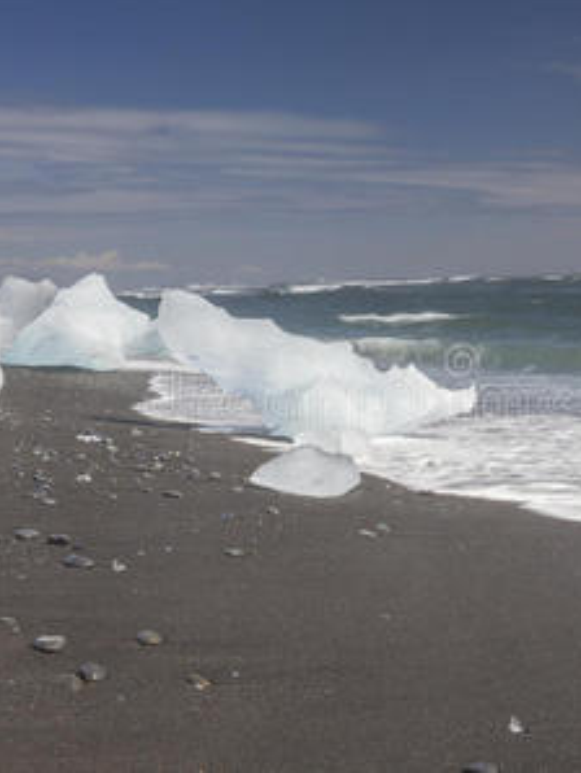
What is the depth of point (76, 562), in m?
3.748
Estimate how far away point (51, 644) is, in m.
2.881
